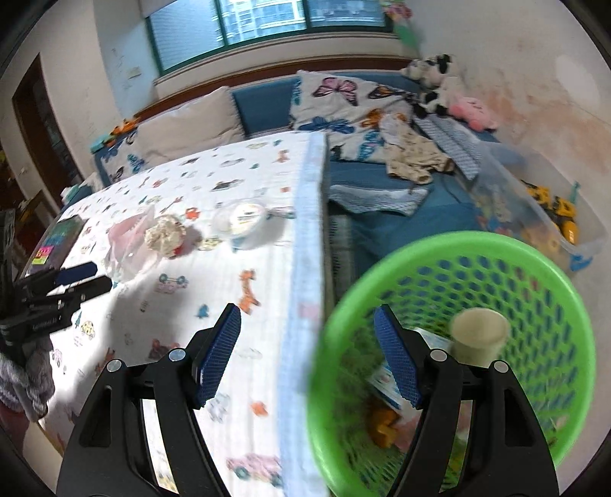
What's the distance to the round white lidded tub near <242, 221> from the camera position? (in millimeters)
269 millimeters.
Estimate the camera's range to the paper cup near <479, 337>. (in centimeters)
20.2 centimeters.
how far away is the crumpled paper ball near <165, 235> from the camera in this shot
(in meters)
0.249 meters.
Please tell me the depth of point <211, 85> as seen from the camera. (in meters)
1.173 meters.
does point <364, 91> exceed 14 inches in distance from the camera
Yes.
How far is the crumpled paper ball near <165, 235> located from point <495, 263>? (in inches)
14.6 inches.
